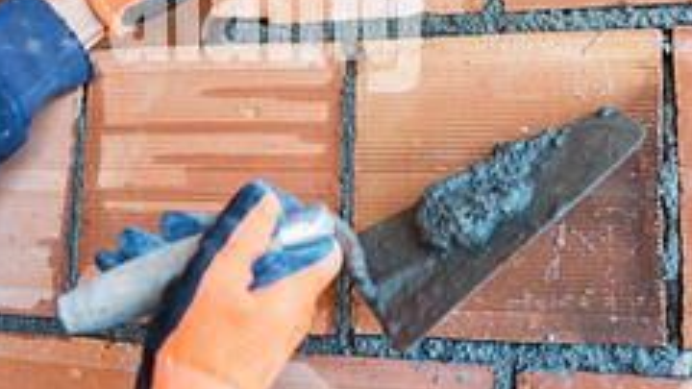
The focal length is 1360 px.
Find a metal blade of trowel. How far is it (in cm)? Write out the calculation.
Position in the image: (462, 272)
Endpoints: (376, 309), (638, 125)
Span in the image = sqrt((638 - 376)**2 + (309 - 125)**2) = 320 px
True span ~ 18.1 cm
Distance = focal length * true span / span in the image = 1360 * 18.1 / 320 = 76.9 cm
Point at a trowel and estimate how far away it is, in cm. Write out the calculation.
Position in the image: (405, 234)
Endpoints: (64, 327), (641, 142)
Span in the image = sqrt((641 - 64)**2 + (327 - 142)**2) = 606 px
True span ~ 34.0 cm
Distance = focal length * true span / span in the image = 1360 * 34.0 / 606 = 76.3 cm
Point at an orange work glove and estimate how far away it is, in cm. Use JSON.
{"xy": [229, 324], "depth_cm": 73.8}
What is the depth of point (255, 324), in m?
0.739
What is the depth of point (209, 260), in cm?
74.3
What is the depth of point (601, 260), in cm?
76.8
